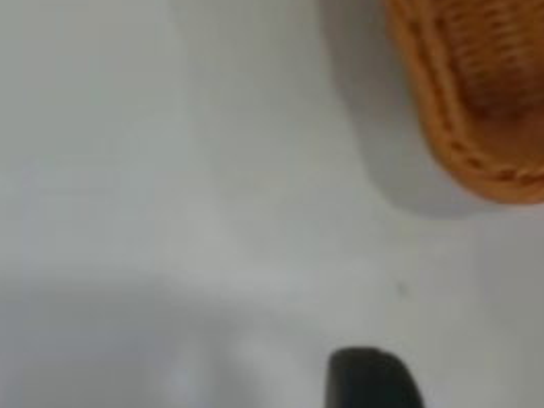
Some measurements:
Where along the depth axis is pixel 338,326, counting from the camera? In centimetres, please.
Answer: Roughly 54.8 cm from the viewpoint.
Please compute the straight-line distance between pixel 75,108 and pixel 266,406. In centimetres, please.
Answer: Around 15.3 cm.
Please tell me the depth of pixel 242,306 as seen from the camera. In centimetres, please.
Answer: Maybe 54.5 cm.
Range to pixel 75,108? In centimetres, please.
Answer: Estimated at 54.4 cm.
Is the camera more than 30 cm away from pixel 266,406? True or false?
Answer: true
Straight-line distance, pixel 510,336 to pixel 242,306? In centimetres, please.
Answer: Somewhere around 11.5 cm.
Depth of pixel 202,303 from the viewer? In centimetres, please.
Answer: It's 54.4 cm away.
